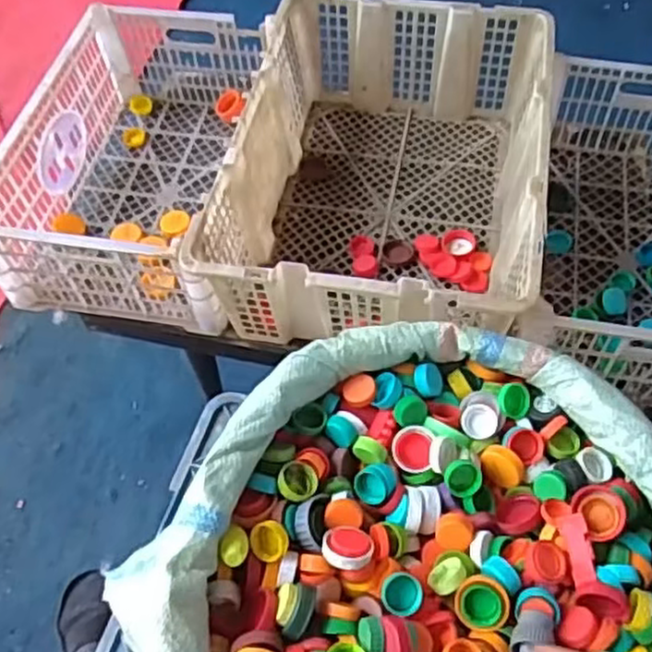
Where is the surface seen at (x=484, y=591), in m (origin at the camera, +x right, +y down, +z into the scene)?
(0.123, 0.205, 0.552)

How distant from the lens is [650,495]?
0.568 metres

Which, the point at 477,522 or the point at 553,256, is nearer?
the point at 477,522

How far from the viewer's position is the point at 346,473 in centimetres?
62.3

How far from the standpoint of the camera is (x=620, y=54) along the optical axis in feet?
6.376

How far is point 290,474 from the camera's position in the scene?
24.03 inches

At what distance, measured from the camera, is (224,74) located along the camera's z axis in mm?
1015

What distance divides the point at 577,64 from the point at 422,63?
0.689ft

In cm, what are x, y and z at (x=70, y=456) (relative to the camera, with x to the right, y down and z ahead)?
(-45.9, 23.5, 131.7)

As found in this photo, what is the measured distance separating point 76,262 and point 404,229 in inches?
16.28

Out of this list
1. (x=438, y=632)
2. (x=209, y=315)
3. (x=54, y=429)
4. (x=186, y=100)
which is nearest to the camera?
(x=438, y=632)

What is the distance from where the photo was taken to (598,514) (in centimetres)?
56.6

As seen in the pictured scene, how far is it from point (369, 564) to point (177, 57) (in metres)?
0.756

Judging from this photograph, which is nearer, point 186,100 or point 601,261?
point 601,261

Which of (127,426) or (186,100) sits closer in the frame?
(186,100)

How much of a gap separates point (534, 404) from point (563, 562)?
149 mm

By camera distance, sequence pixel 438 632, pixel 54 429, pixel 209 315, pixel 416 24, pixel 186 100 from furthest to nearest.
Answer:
pixel 54 429 → pixel 186 100 → pixel 416 24 → pixel 209 315 → pixel 438 632

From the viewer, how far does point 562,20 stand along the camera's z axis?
200.9 centimetres

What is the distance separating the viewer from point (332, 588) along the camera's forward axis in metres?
0.583

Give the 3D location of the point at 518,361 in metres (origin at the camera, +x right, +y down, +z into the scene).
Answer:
(0.174, 0.032, 0.639)

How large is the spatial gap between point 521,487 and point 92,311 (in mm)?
554

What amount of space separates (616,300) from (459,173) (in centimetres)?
28.0

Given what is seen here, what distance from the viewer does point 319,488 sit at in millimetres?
611
